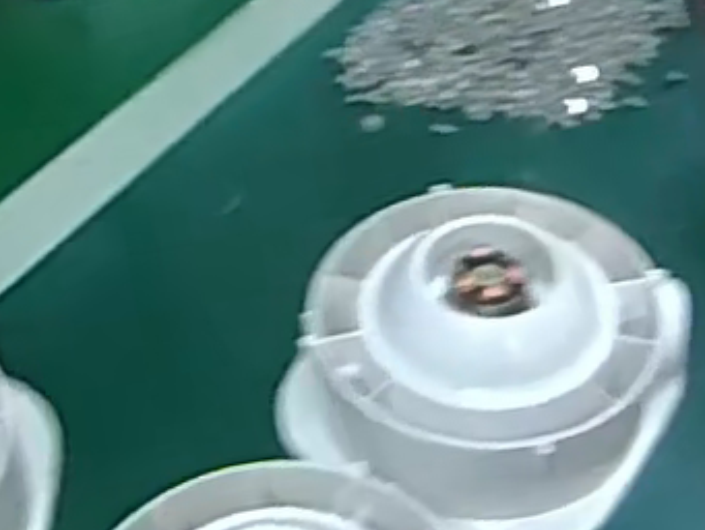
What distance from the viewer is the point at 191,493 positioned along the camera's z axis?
41.2 cm

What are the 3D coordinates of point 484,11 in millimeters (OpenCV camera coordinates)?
(68, -130, 649)

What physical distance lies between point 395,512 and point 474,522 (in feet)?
0.15

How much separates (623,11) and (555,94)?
2.96 inches

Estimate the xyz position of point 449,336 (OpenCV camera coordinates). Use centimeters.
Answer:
(3.5, 2.6, 44.3)

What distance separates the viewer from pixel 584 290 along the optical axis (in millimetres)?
453

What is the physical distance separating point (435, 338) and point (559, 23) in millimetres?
254

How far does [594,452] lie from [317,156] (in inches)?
8.23

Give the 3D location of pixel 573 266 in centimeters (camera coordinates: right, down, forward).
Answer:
(8.2, 0.0, 45.8)

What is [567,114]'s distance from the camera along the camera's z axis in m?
0.60

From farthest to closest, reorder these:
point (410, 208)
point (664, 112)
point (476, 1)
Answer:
point (476, 1) > point (664, 112) > point (410, 208)

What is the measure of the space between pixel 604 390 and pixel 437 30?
0.26 m

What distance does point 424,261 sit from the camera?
0.45 meters

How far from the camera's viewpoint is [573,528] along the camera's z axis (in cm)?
44.9

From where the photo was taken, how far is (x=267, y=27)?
67.5 cm

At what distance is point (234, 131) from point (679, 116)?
0.689ft

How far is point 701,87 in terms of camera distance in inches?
23.38

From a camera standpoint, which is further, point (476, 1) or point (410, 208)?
point (476, 1)

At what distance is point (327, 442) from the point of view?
468mm

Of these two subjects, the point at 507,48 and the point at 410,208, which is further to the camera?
the point at 507,48

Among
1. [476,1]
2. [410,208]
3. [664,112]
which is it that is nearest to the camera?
[410,208]

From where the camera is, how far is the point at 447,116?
1.983 ft
